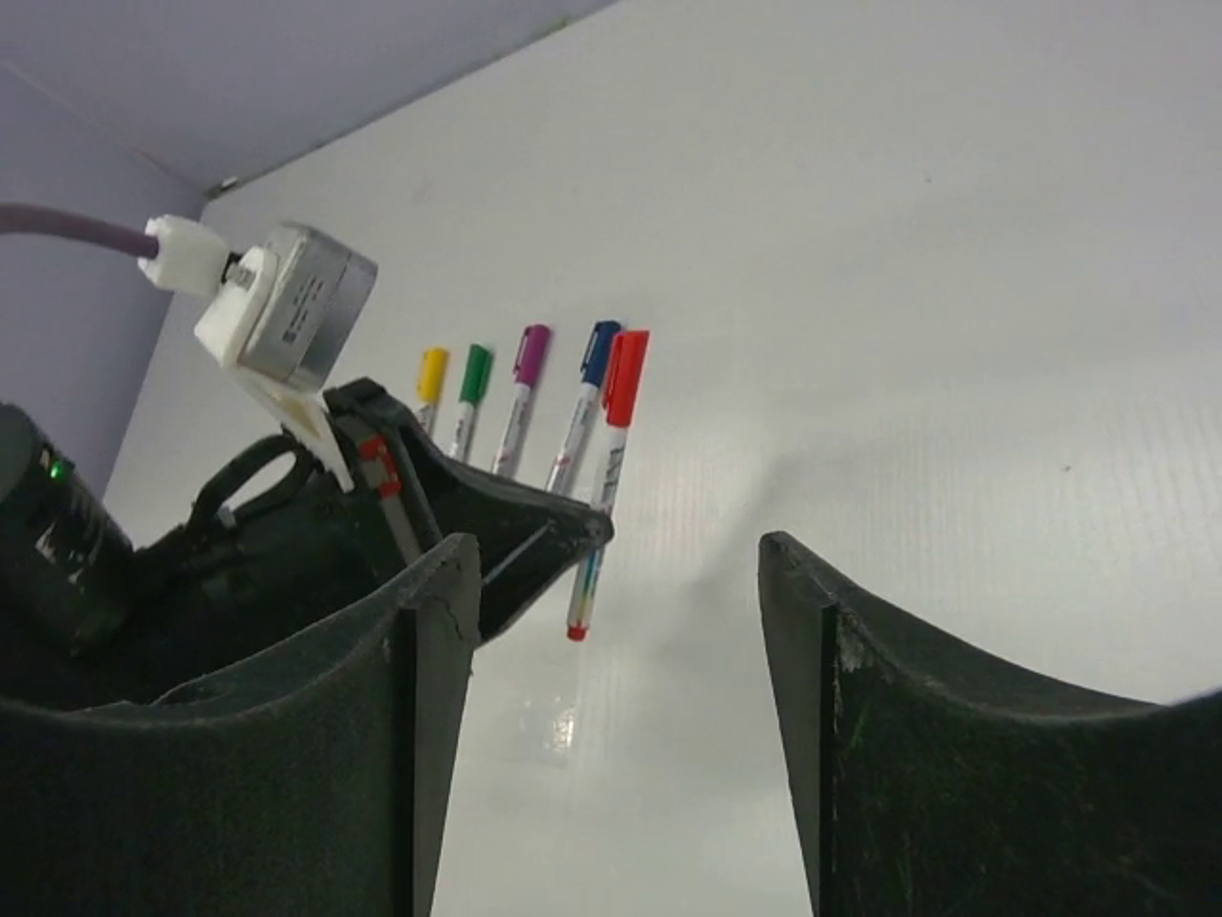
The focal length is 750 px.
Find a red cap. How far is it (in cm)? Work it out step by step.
Pixel: (631, 344)
Edge pixels: (613, 424), (633, 331)
Size in pixels = √((633 − 613)² + (424 − 331)²) = 95 px
Real size ≈ 4.0 cm
Depth = focal length × real size ÷ size in pixels = 750 × 4.0 ÷ 95 = 31.6 cm
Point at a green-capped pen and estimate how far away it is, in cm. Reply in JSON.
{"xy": [478, 371], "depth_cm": 48.7}
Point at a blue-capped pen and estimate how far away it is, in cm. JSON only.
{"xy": [587, 400], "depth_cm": 43.0}
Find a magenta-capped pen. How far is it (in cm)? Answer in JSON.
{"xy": [531, 352], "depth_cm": 46.4}
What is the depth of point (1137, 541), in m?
0.273
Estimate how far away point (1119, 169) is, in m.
0.323
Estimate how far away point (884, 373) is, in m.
0.348
